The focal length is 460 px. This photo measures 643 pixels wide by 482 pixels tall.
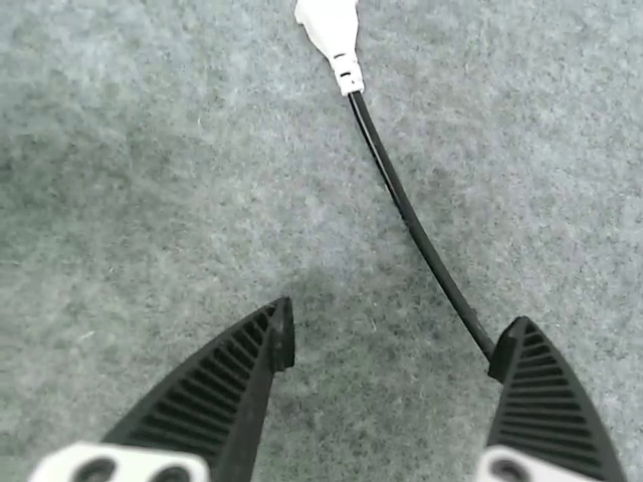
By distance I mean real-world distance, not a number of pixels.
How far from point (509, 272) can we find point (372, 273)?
0.197ft

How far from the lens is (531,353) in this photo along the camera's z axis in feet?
0.371

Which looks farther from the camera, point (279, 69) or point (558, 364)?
point (279, 69)

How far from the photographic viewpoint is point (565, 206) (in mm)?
198

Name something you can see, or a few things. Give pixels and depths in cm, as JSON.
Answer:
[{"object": "loose plug", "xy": [328, 19], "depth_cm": 16.9}]

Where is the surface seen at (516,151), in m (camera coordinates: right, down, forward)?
(0.085, -0.037, 0.196)

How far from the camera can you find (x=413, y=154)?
0.181m

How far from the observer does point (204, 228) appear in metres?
0.153

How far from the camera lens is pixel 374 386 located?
0.525ft

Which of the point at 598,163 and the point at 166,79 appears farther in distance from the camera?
the point at 598,163

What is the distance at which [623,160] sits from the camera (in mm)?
213

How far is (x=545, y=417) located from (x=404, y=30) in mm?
156

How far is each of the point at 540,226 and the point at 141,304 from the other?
0.159m

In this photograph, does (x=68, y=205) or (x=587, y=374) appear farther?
(x=587, y=374)

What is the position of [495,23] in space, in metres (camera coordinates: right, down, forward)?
(0.080, -0.095, 0.205)

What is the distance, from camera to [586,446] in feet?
0.280

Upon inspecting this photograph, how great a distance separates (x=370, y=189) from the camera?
17.3 cm

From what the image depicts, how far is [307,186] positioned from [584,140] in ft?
0.440
